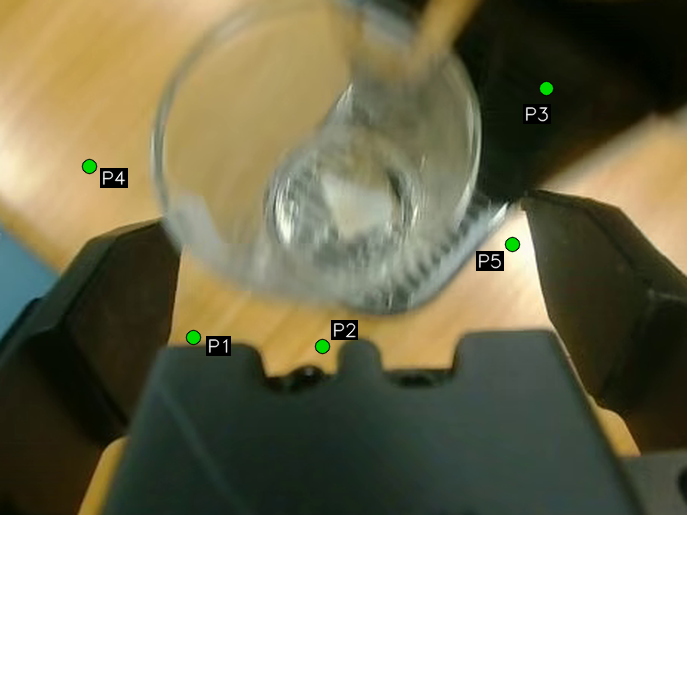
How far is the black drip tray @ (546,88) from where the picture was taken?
About 9.0 centimetres
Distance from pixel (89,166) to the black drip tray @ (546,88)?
About 20.7 centimetres
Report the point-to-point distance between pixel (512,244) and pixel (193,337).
About 15.0 centimetres
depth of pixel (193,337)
About 20.3 centimetres
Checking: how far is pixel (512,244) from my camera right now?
About 19.6 centimetres
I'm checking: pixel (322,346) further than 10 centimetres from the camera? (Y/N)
Y
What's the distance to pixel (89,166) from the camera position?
About 21.5 centimetres
